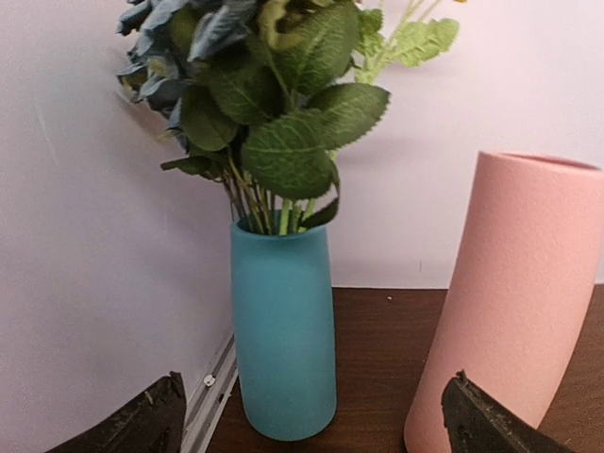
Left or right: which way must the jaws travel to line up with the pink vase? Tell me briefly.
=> With respect to the fingers, the pink vase is located on the right.
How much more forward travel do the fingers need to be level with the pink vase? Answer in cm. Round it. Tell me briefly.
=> Depth-wise, along the approach, the pink vase lies in front of the fingers by 5cm.
